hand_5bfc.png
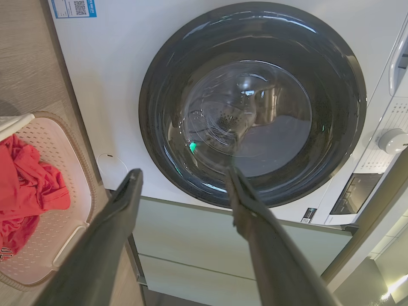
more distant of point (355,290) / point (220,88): Point (355,290).
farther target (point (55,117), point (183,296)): Point (183,296).
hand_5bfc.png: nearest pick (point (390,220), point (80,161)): Point (80,161).
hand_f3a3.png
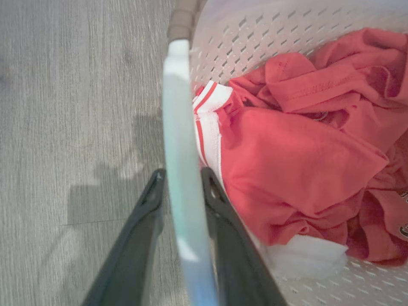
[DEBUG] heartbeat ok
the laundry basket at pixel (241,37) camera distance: 5.5 inches.
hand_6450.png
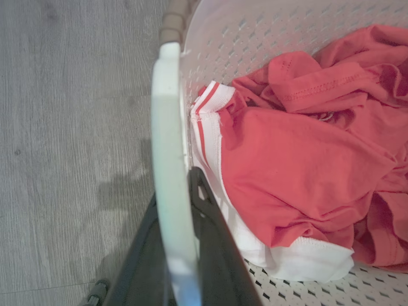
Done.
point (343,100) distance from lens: 6.6 inches.
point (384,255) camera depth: 6.9 inches.
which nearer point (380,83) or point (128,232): Point (380,83).
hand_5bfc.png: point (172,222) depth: 31.4 inches.
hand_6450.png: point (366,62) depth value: 6.6 inches.
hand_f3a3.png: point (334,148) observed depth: 7.4 inches.
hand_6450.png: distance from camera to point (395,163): 6.4 inches.
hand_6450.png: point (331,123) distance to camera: 7.0 inches.
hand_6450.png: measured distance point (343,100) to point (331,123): 0.8 inches.
